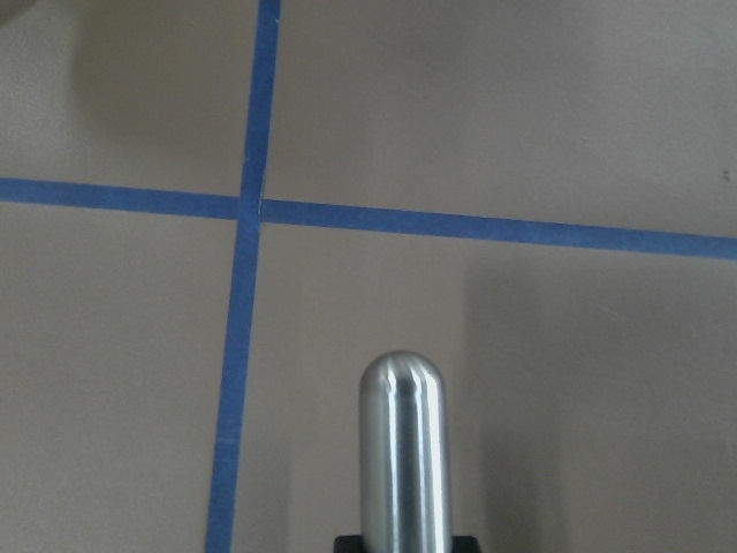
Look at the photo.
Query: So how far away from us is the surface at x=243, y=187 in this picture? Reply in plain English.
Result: The distance between the lens and the surface at x=243, y=187 is 8.8 in.
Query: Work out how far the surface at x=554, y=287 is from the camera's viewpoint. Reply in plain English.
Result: Seen from the camera, the surface at x=554, y=287 lies at a depth of 8.8 in.
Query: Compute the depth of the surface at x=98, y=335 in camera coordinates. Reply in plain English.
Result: Looking through the camera, the surface at x=98, y=335 is about 8.4 in away.
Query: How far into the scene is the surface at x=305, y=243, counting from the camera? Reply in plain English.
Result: In this image, the depth of the surface at x=305, y=243 is roughly 8.7 in.
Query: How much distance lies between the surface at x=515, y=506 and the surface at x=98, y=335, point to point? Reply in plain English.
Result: Measured point to point, the surface at x=515, y=506 and the surface at x=98, y=335 are 7.1 in apart.
